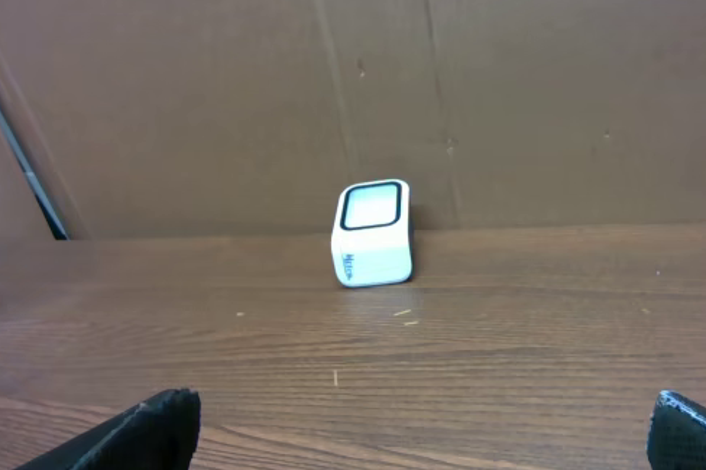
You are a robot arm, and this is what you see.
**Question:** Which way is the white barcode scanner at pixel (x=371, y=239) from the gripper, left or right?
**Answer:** left

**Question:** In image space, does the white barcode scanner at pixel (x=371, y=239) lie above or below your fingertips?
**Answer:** above

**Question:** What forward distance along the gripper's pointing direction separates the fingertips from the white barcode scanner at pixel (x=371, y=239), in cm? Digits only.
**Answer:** 41.2

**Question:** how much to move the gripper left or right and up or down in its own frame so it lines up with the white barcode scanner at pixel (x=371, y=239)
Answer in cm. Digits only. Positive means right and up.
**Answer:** [-5.8, -14.2]

